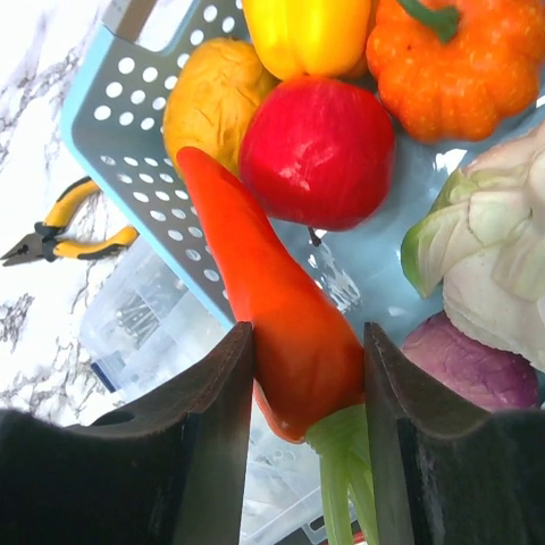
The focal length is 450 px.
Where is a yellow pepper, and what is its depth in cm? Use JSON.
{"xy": [301, 36], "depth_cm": 19.7}
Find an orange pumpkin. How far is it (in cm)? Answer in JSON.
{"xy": [455, 65], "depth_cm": 18.2}
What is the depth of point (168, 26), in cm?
29.4
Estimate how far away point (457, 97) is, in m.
0.184
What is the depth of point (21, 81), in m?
0.358
